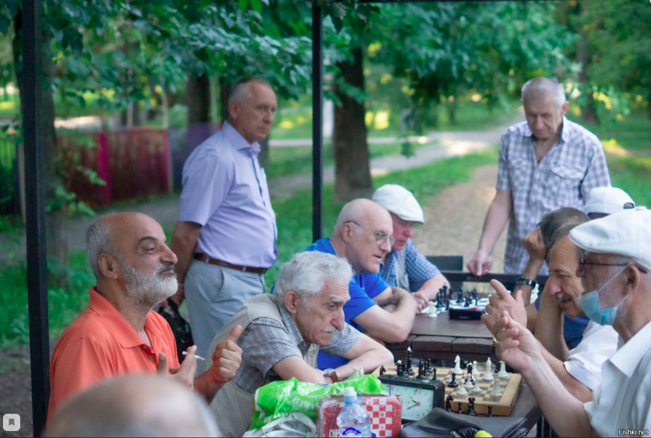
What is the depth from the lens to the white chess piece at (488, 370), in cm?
290.8
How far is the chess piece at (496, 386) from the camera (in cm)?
268.8
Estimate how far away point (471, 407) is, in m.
2.562
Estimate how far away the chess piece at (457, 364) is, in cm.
301.4
